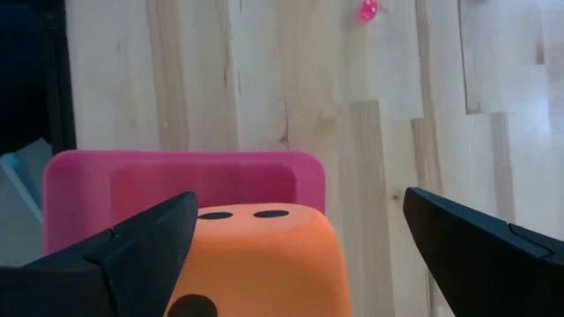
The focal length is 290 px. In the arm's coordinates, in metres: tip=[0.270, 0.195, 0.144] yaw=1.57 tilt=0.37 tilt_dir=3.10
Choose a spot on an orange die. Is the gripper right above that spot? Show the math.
Orange die: at (256, 256)
Spot straight below the gripper: (289, 177)
Offset right in the image ≈ -0.019 m
Offset up in the image ≈ -0.018 m
Image right, in the arm's axes = (cos(yaw), sin(yaw)) = (cos(1.57), sin(1.57)) = (0.001, 1.000)
Image up, in the arm's axes = (-sin(yaw), cos(yaw)) = (-1.000, 0.001)
Move = offset right · image right + offset up · image up = -0.019 · (0.001, 1.000) + (-0.018) · (-1.000, 0.001) = (0.018, -0.019) m
New position = tip + move = (0.270, 0.195) + (0.018, -0.019) = (0.288, 0.176) m
Distance to move = √(0.018² + (-0.019)²) = 0.026 m
Lined up (within 0.02 m)? 0.026 ≥ 0.02, so no
